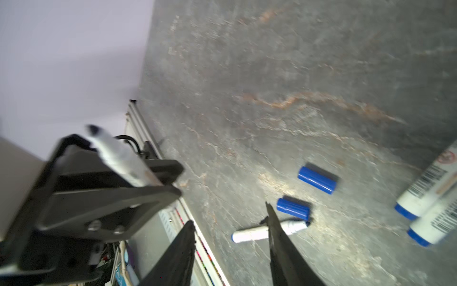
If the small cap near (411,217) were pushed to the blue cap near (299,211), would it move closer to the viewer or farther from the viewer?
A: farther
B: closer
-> A
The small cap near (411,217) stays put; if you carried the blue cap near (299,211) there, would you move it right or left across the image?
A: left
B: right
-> B
